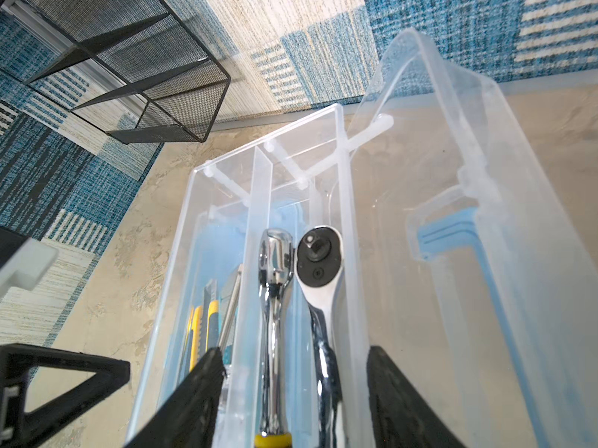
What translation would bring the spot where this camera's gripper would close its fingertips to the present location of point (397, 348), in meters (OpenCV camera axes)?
(0.089, 0.053, 0.130)

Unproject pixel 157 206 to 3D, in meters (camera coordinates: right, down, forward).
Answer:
(-0.321, -0.038, 0.563)

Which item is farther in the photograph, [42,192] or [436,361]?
[42,192]

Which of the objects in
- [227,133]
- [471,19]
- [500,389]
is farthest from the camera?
[227,133]

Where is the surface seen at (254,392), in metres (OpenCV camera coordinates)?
(-0.024, 0.085, 0.136)

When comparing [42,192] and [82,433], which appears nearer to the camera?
[82,433]

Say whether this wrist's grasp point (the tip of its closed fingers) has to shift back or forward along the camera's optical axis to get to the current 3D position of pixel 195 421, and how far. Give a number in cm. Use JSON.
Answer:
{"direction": "back", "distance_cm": 2.4}

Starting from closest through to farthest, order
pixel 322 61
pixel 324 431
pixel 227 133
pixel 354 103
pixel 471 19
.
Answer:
pixel 324 431
pixel 471 19
pixel 322 61
pixel 354 103
pixel 227 133

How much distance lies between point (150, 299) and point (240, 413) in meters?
0.382

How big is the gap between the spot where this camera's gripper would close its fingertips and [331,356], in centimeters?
2.6

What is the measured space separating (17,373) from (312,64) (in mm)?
431

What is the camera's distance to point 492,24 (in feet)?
0.848

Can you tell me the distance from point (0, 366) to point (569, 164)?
1.421ft

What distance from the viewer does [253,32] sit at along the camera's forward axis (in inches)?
14.50

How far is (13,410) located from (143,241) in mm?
411

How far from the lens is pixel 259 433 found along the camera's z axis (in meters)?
0.119

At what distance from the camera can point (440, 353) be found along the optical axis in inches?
8.24

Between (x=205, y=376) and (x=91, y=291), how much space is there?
654mm

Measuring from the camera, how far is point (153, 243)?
0.506m

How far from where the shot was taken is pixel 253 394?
13.6cm

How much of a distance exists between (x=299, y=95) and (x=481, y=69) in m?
0.258

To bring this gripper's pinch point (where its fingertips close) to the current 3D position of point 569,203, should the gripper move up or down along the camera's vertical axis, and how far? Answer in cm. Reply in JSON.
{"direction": "up", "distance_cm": 6.5}

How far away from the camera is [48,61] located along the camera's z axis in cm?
53.9

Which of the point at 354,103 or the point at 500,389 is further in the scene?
the point at 354,103

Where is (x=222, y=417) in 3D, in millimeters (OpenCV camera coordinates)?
(-42, 99, 139)

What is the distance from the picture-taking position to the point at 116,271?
0.536 m

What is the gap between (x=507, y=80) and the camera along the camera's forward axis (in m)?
0.296
